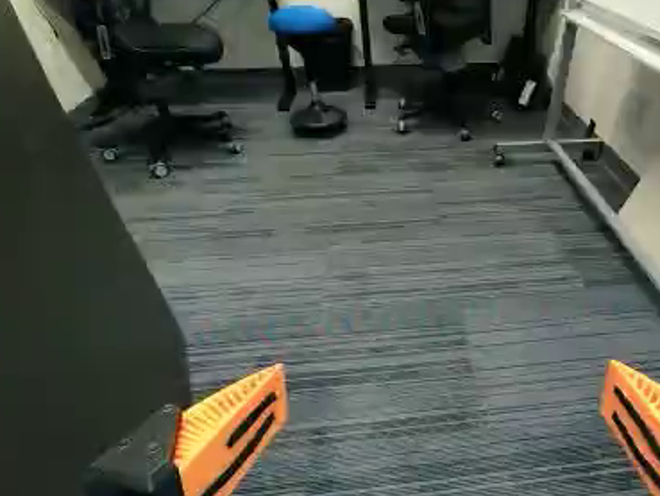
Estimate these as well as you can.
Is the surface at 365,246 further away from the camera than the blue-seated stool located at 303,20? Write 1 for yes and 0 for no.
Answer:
0
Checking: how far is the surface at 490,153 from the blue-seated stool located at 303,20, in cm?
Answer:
~110.9 cm
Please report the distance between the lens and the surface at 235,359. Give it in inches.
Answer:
51.3 in, roughly.
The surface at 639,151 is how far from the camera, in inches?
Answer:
Close to 63.7 in.
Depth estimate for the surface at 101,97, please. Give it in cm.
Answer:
Close to 314.8 cm.
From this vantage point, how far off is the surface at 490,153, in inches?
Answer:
The camera is 84.8 in from the surface at 490,153.
